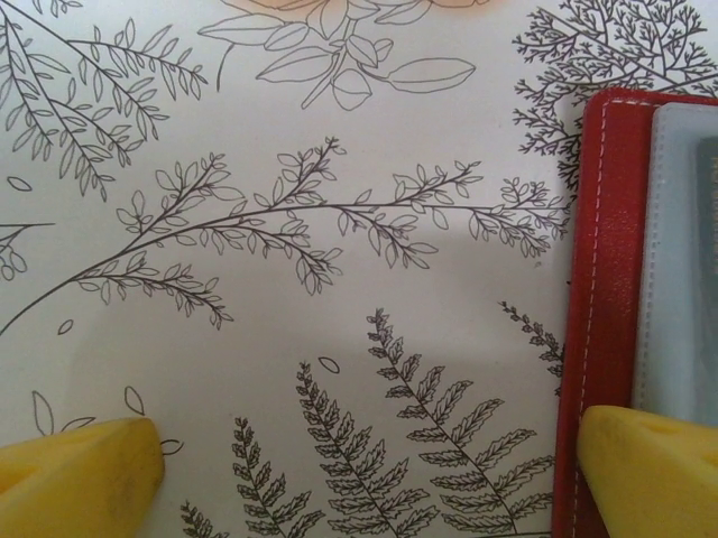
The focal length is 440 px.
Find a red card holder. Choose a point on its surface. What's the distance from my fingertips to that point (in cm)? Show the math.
Where the fingertips would meet: pixel (371, 429), depth ≈ 9.4 cm
Red card holder: pixel (601, 327), depth ≈ 9.5 cm
Forward = object depth - fingertip depth = 9.5 - 9.4 = 0.1 cm
Right of the fingertips ≈ 5.1 cm
Down from the fingertips ≈ -2.2 cm
Straight-line distance = √(forward² + right² + down²) = √(0.1² + 5.1² + (-2.2)²) = 5.6 cm
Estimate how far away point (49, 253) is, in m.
0.096
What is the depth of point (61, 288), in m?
0.095
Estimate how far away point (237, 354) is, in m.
0.095
